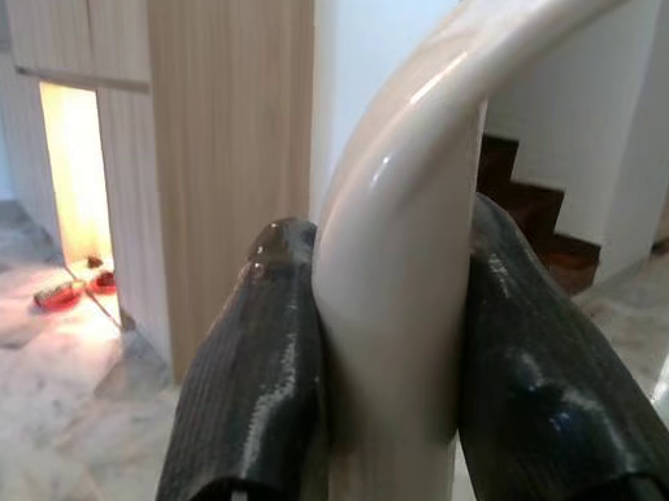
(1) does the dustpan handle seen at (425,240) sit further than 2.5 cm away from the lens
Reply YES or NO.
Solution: YES.
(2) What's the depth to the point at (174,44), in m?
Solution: 1.053 m.
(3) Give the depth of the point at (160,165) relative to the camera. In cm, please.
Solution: 111.2 cm.
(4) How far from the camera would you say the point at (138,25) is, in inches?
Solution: 41.1 in.
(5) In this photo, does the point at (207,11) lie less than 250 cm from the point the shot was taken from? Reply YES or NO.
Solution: YES.
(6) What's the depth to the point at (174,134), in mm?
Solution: 1111 mm.
